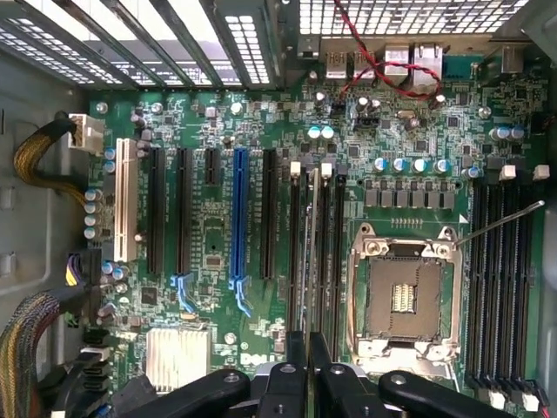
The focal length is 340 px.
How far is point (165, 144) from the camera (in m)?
0.250
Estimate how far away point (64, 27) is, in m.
0.164
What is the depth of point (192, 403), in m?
0.088
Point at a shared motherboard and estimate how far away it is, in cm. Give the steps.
Location: (254, 217)
Edges: (87, 217), (540, 238)
Size in the image = √((540 − 87)² + (238 − 217)²) = 453 px
Physical size ≈ 31.8 cm
Distance from the camera = focal length × physical size ÷ size in the image = 340 × 31.8 ÷ 453 = 23.9 cm
